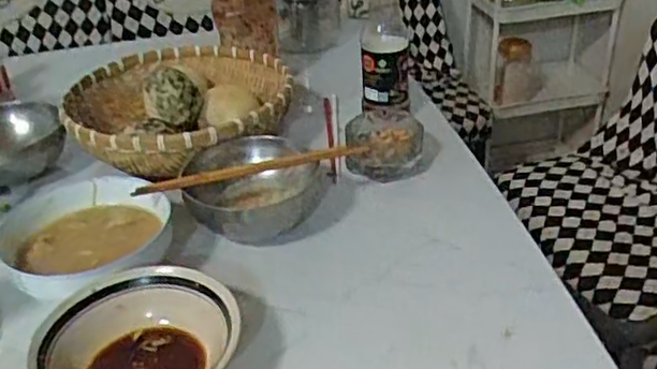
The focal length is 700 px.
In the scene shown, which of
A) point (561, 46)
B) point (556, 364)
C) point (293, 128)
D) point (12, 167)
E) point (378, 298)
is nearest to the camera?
point (556, 364)

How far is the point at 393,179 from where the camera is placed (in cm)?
87.4

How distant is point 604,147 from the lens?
1.413 m

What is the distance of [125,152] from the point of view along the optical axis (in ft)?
2.690

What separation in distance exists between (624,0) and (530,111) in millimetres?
382

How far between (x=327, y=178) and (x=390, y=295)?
0.233 m

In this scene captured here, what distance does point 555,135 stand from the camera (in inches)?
82.40

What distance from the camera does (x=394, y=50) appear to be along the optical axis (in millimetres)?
956

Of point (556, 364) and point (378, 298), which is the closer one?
point (556, 364)

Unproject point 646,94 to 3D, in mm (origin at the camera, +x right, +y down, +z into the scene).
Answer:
(626, -176, 1372)

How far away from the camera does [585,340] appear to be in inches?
24.37

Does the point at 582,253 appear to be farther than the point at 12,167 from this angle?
Yes

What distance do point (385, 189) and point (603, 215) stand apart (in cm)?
58.2

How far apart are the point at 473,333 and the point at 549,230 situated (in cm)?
64.3

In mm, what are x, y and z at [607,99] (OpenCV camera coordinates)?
(817, -250, 2047)

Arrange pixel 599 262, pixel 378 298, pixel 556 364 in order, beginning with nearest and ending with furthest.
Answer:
pixel 556 364 → pixel 378 298 → pixel 599 262

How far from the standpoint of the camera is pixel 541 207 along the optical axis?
4.197 ft

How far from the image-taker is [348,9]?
1.753 m

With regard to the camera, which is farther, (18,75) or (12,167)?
(18,75)

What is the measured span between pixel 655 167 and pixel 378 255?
2.719 feet

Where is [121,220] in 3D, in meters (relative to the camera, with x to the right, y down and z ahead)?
(-0.223, 0.039, 0.754)

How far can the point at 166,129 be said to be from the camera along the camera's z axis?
915mm

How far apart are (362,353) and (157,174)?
1.172ft
